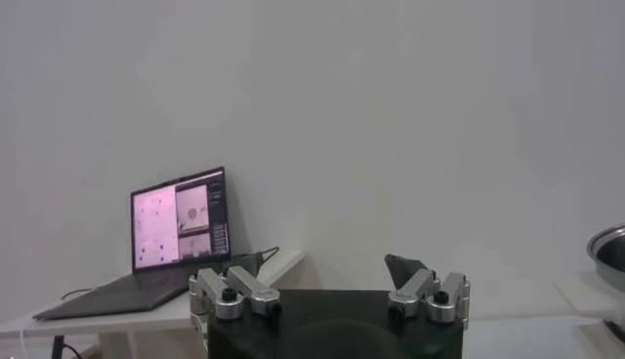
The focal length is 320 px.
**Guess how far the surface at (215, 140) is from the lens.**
About 0.902 m.

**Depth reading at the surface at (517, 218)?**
Its depth is about 0.643 m.

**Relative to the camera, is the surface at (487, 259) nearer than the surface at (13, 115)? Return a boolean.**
True

